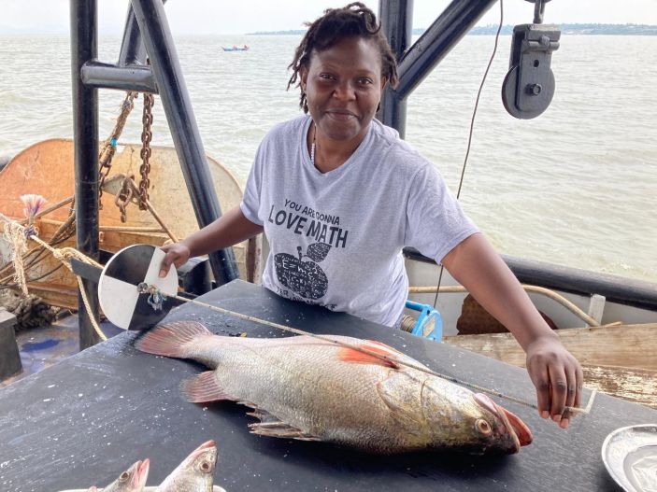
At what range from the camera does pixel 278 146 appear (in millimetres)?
2449

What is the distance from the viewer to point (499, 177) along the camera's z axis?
13.6 meters

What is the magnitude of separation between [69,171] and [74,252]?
2.69m

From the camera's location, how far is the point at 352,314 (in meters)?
2.31

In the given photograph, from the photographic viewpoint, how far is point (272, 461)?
1.51 metres

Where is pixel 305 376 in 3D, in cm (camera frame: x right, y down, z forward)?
(-7, 38, 170)

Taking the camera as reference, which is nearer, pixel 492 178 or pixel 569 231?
pixel 569 231

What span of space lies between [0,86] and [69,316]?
20.1m

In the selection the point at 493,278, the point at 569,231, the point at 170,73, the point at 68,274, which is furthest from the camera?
the point at 569,231

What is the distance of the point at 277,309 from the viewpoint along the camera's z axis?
2.32 meters

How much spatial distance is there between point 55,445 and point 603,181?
13.8 meters

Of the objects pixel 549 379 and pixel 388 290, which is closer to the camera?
pixel 549 379

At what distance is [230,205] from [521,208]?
27.6 ft

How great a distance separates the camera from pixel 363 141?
2250mm

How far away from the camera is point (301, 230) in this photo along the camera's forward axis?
7.53ft

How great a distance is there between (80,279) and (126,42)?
55.9 inches

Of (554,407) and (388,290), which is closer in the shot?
(554,407)

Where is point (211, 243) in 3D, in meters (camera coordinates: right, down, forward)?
(-0.53, -0.01, 2.62)

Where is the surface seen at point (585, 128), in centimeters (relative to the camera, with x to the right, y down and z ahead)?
(756, -347, 1702)

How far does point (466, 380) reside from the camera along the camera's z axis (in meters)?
1.86

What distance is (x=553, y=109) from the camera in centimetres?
1939

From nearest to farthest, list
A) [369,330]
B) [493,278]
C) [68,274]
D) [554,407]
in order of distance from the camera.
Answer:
[554,407] < [493,278] < [369,330] < [68,274]

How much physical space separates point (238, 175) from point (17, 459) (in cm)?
1133
